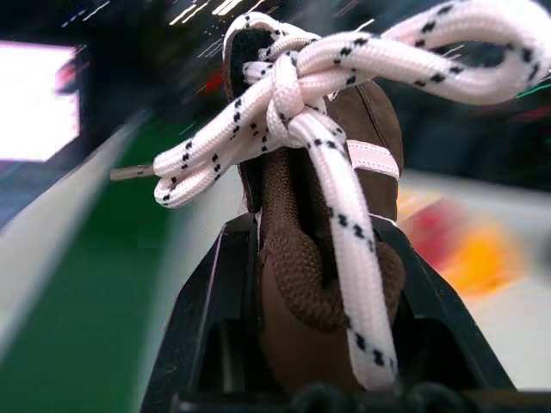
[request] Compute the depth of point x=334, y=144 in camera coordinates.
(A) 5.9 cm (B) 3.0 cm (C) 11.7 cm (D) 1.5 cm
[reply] A
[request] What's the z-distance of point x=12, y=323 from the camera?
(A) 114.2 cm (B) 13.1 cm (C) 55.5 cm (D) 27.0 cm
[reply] D
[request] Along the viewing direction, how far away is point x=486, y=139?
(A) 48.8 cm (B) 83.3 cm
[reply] B
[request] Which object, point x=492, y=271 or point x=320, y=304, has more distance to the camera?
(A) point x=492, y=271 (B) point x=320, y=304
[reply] A
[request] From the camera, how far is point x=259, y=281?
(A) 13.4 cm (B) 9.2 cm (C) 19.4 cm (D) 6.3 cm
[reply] D
